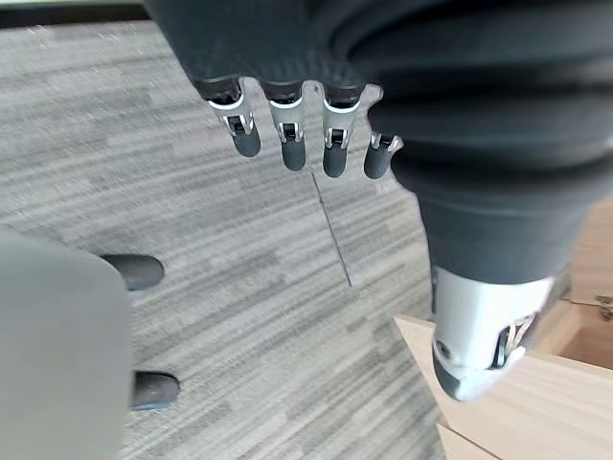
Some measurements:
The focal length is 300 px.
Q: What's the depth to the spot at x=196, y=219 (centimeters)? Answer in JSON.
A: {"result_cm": 58.9}
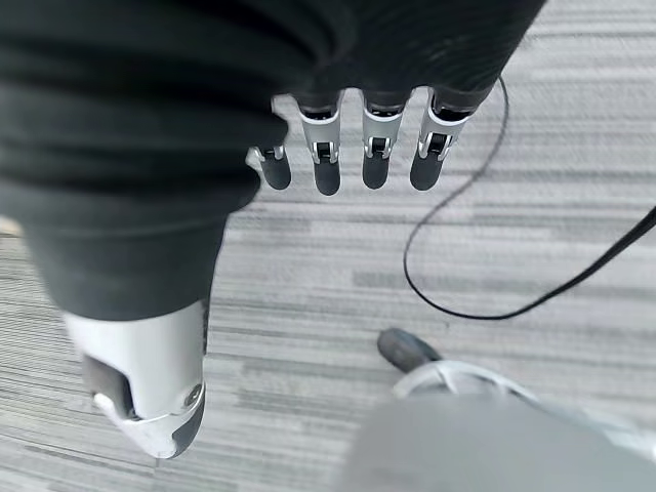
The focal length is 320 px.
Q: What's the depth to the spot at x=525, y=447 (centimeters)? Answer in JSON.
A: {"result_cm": 22.6}
